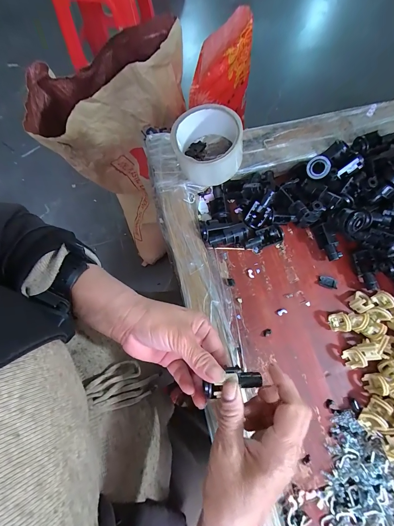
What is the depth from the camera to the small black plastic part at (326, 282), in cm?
32.9
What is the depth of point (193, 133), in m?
0.296
